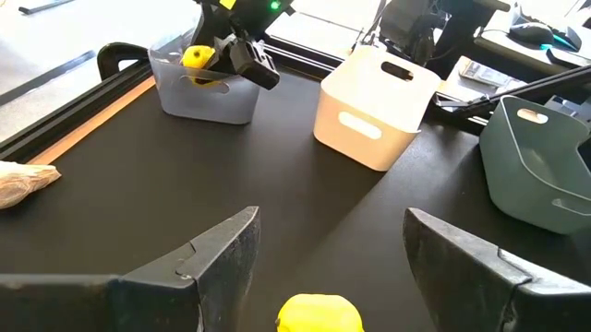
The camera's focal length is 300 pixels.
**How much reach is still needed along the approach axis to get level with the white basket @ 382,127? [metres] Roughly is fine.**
~0.26 m

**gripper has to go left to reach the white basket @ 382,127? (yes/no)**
No

